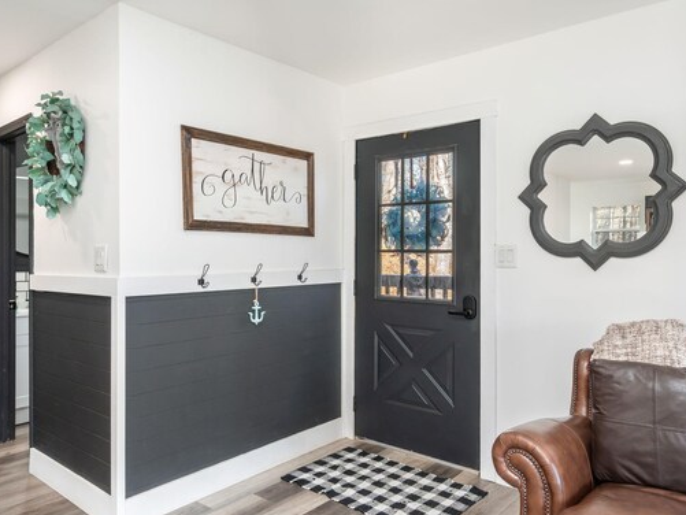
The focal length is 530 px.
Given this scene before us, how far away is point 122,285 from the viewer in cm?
232

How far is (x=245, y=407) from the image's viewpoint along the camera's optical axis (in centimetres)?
289

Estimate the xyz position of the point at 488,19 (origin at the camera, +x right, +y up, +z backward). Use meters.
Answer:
(0.70, 1.15, -2.60)

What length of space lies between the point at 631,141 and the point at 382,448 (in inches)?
87.9

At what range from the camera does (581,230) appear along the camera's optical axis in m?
2.63

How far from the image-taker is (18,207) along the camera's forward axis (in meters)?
4.52

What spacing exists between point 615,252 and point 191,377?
2.15 m

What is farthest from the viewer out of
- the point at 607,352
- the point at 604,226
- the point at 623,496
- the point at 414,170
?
the point at 414,170

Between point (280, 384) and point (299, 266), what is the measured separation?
0.72m

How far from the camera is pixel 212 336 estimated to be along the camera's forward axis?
2.72 m

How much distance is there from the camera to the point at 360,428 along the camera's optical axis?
3.49m

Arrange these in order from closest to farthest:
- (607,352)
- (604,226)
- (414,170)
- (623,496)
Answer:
(623,496)
(607,352)
(604,226)
(414,170)

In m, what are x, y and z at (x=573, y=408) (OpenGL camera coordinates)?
(0.92, -0.61, -2.11)

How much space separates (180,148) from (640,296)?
231cm

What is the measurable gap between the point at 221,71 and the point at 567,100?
70.6 inches

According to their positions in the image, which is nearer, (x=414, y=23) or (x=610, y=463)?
(x=610, y=463)

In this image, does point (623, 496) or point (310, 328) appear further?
point (310, 328)

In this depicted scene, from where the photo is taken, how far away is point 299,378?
3230mm

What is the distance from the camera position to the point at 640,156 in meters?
2.49

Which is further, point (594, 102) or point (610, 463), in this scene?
point (594, 102)

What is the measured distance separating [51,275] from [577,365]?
2578mm

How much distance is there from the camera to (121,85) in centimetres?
237

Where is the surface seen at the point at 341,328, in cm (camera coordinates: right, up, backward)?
(-1, -48, -355)
